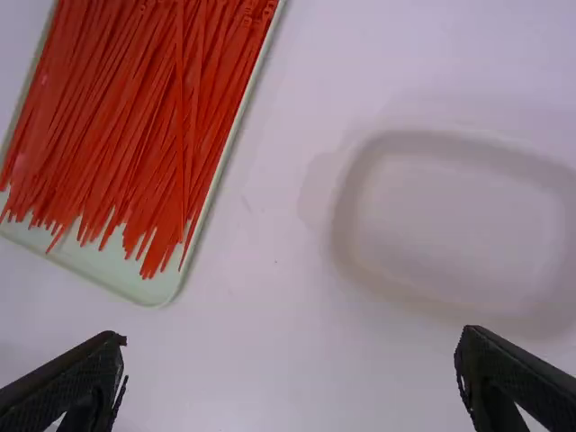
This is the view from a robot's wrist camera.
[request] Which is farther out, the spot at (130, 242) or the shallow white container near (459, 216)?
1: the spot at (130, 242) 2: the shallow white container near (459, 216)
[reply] 1
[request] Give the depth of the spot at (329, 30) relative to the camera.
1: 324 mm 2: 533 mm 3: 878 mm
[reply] 1
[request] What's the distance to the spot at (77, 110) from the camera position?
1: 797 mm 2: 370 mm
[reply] 2
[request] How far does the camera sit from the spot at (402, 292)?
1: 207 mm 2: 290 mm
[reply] 2
